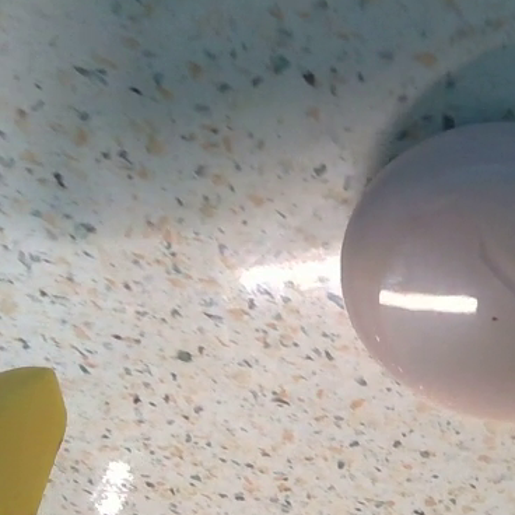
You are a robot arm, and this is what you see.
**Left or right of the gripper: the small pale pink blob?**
right

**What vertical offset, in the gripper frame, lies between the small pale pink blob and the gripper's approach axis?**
2.9 cm up

